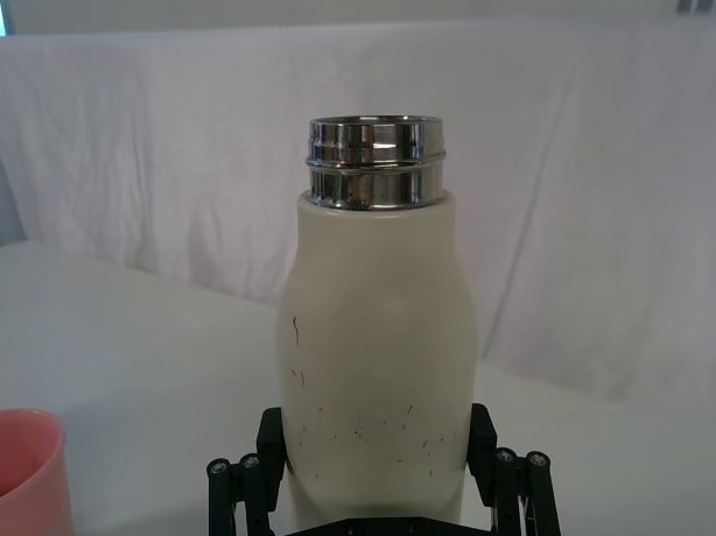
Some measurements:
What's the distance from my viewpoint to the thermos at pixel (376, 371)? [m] 0.127 m.
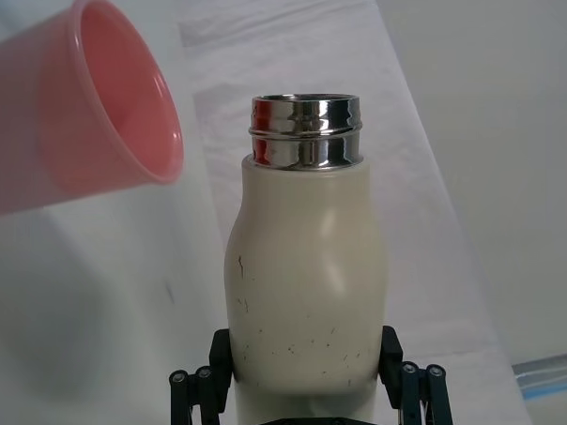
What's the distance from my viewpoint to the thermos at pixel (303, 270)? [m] 0.124 m.
